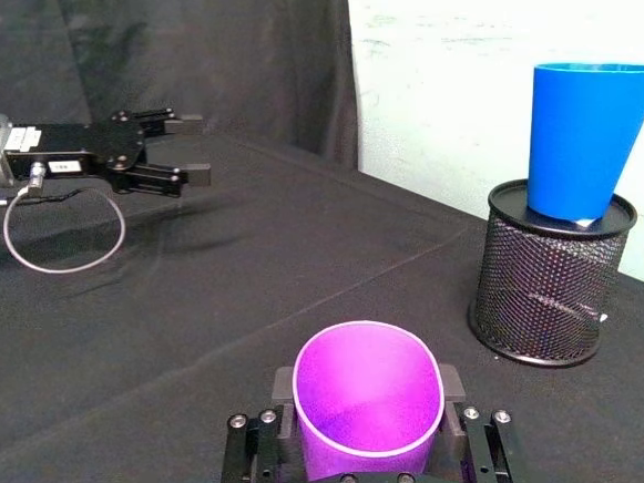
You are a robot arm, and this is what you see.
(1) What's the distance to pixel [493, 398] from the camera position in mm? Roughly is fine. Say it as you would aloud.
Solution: two hundred fifty-four millimetres
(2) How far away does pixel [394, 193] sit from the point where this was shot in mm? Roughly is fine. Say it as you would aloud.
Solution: five hundred forty-six millimetres
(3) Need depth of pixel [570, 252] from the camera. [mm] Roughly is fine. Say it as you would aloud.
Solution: two hundred thirty-five millimetres
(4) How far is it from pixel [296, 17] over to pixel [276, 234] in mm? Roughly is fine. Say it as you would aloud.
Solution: five hundred eighty-five millimetres
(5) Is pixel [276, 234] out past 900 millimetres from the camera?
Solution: no
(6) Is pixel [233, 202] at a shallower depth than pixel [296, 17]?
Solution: yes
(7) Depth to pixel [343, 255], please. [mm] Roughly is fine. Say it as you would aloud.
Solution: four hundred fourteen millimetres
